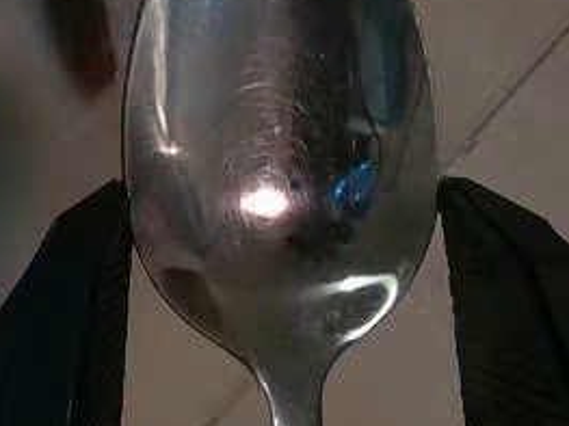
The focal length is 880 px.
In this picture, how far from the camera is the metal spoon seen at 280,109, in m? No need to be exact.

Roughly 0.11 m

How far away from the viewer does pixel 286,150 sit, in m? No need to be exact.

Roughly 0.11 m

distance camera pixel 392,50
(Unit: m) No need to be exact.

Roughly 0.12 m

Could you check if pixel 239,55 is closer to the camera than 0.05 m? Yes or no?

No

